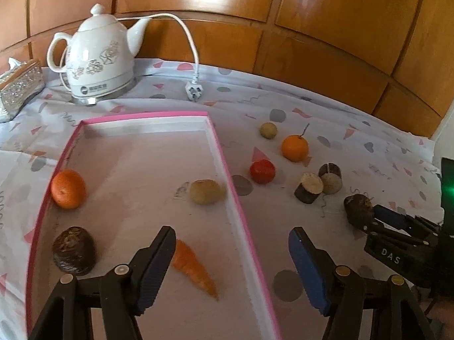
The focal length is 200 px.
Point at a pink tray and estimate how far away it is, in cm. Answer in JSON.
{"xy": [136, 164], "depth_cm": 21.9}
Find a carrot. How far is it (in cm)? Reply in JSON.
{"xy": [184, 259], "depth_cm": 14.2}
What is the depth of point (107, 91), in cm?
30.9
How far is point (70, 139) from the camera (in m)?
0.19
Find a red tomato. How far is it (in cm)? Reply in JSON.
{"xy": [261, 170], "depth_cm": 22.9}
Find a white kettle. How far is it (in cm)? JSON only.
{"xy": [101, 51], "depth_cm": 25.0}
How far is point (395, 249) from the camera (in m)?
0.12
